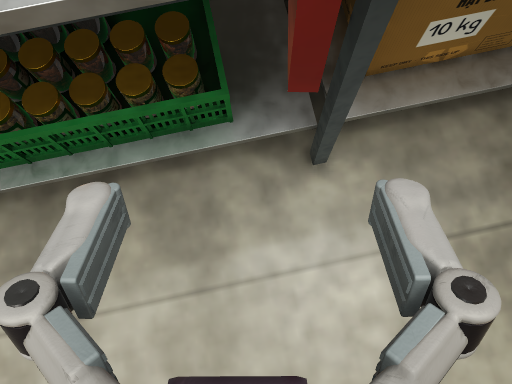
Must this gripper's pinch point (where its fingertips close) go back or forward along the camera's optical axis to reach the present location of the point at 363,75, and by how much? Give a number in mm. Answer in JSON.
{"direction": "forward", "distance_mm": 623}

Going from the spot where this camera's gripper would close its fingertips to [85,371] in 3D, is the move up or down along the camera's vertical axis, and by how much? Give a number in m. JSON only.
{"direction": "down", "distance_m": 0.030}

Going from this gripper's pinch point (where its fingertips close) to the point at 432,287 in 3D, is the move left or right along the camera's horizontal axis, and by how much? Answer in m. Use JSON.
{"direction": "right", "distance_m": 0.040}

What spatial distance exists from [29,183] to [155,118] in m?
0.353

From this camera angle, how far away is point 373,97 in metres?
1.044

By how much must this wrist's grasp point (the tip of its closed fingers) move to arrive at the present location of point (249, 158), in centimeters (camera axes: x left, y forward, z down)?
(1.7, 110.1, -10.0)

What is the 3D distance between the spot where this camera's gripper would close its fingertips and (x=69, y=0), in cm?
38.1

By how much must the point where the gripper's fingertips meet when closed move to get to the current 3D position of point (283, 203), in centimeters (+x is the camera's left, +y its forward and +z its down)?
(-8.0, 106.5, 3.0)

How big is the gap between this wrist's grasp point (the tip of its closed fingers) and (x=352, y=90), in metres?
0.724

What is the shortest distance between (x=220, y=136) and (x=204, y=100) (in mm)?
146

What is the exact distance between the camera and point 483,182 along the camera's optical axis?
1189 millimetres

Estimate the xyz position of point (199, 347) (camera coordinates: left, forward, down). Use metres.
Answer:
(0.147, 1.093, 0.406)

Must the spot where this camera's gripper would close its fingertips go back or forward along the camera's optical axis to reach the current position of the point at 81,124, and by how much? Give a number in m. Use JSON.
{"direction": "forward", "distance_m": 0.762}

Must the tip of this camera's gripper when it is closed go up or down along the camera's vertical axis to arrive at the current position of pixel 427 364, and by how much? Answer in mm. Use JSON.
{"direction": "down", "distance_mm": 29}

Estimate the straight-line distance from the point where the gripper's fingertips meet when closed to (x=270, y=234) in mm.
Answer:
1051

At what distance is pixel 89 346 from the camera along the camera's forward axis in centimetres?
7.8

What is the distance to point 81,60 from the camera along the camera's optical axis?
94.9 cm

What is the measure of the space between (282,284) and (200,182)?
369 millimetres

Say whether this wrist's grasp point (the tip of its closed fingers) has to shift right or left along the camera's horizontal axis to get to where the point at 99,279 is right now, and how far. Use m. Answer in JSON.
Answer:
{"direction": "left", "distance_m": 0.036}

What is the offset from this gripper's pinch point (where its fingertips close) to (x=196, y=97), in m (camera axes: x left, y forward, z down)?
(0.124, 0.768, -0.203)
